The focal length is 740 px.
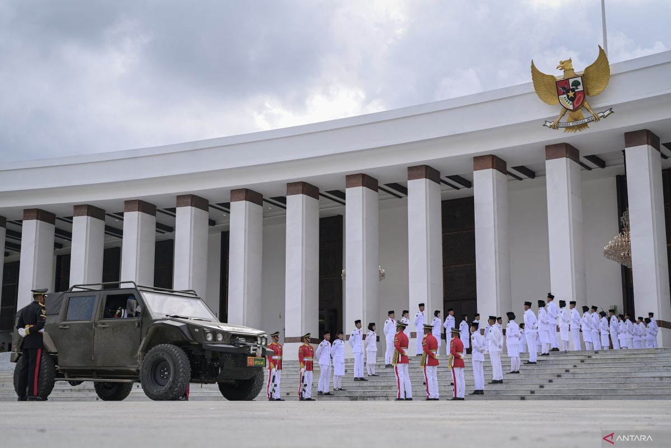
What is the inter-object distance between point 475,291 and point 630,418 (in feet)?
78.6

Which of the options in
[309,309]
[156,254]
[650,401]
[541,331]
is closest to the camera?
[650,401]

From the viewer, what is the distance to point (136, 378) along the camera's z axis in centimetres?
1066

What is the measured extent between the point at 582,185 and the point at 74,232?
20331 mm

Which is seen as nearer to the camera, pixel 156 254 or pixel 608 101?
pixel 608 101

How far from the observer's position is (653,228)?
21469 millimetres

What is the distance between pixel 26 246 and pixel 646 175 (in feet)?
78.1

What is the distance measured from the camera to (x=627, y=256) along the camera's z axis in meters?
22.5

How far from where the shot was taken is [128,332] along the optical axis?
1070 centimetres

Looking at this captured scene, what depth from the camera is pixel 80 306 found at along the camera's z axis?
1138 centimetres

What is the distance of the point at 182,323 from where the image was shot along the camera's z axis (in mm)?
10320

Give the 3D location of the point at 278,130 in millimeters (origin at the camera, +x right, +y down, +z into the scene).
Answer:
(-2062, -3369, 26703)

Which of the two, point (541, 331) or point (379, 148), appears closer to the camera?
point (541, 331)

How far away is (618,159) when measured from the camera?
2606 centimetres

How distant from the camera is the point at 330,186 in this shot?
28.3m

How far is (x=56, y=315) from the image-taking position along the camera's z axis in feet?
37.9

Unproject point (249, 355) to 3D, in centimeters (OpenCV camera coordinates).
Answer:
(-122, 186, 1054)

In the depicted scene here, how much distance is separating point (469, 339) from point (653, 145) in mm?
8063

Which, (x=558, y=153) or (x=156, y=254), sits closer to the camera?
(x=558, y=153)

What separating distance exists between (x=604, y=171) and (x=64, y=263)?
90.7 ft

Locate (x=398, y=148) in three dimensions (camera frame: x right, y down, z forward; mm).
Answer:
(2136, -2572, 25203)

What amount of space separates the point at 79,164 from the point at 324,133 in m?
10.3

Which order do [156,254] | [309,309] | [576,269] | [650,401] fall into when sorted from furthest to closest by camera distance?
[156,254], [309,309], [576,269], [650,401]
